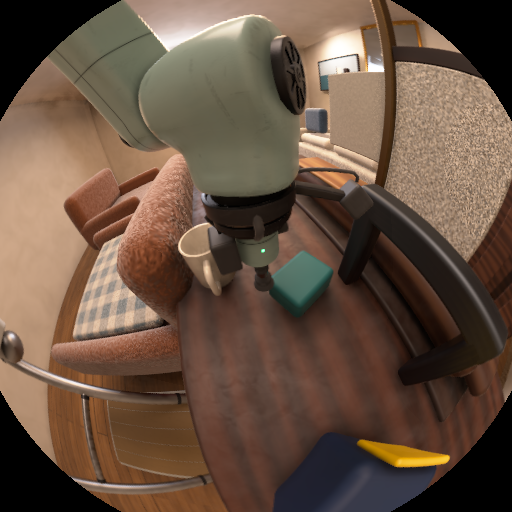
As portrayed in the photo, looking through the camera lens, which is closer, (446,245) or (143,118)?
(143,118)

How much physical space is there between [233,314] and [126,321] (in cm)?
50.8

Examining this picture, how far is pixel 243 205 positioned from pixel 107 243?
4.208 feet

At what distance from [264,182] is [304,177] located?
1.344 ft

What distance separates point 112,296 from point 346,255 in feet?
2.833

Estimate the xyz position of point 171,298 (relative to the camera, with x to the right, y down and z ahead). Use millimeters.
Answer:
(-157, 79, 292)

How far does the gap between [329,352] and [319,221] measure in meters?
0.289

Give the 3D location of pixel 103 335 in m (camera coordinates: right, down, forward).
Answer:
(-0.621, 0.324, 0.463)

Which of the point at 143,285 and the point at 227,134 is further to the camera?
the point at 143,285

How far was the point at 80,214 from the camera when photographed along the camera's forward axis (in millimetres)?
1025

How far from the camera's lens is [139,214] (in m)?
0.292

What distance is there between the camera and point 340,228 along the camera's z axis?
0.365m

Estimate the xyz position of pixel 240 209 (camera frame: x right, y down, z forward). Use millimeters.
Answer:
(-9, -26, 96)

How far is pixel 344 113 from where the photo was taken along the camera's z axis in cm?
24.2

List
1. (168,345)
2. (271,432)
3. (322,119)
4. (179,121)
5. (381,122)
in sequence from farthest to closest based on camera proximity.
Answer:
1. (322,119)
2. (168,345)
3. (381,122)
4. (271,432)
5. (179,121)

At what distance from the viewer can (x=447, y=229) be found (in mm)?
138

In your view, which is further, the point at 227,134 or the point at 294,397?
the point at 294,397

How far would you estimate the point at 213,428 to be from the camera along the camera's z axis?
0.498ft

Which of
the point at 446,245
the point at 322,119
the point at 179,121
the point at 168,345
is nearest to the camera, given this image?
the point at 179,121

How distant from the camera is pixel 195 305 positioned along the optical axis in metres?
0.299

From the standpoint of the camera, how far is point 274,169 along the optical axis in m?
0.081

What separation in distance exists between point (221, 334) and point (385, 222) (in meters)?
0.278

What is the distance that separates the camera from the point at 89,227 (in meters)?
1.108
